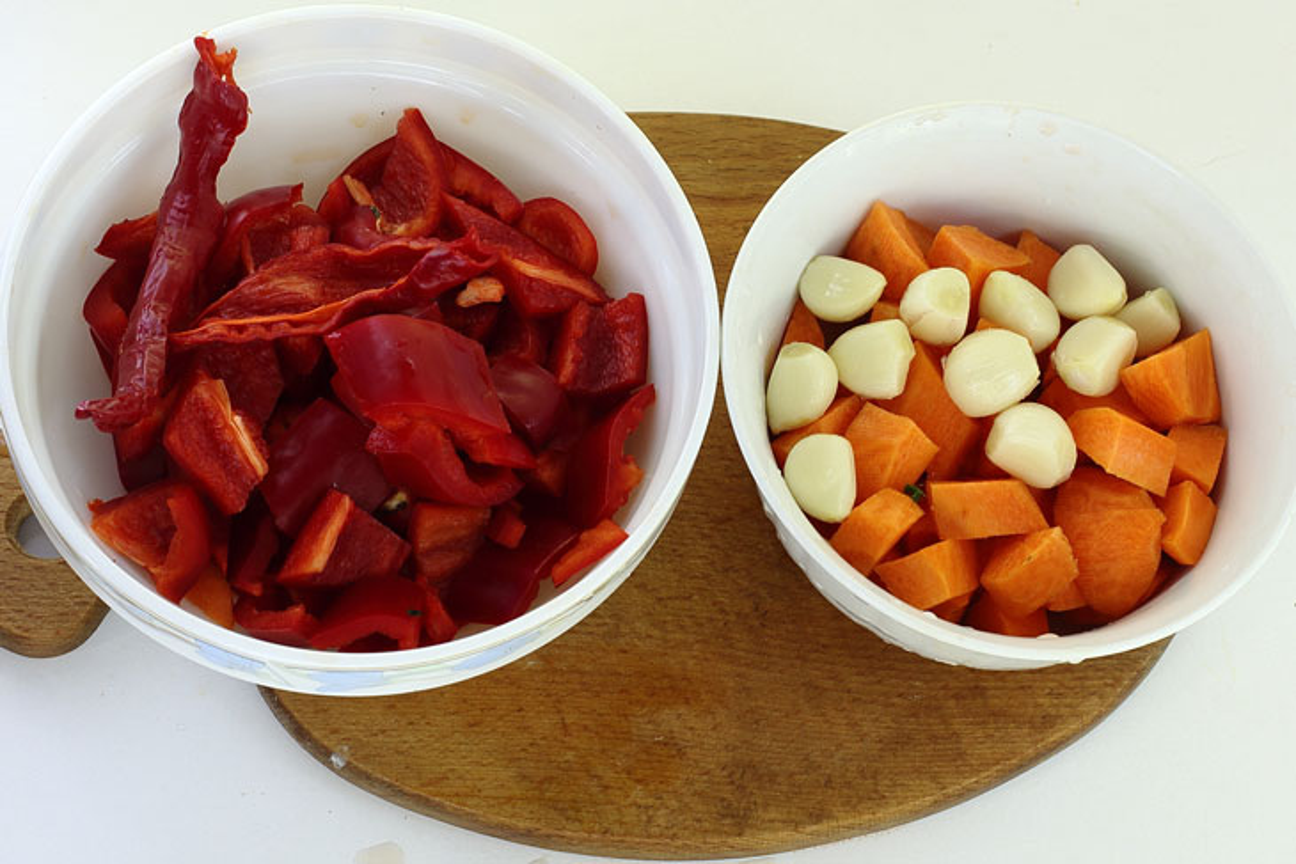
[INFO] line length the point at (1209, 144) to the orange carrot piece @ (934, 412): 7 inches
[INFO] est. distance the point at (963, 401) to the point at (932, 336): 1 inch
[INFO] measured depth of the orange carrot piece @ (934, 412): 21 inches
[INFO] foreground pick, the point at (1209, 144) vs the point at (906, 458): the point at (906, 458)
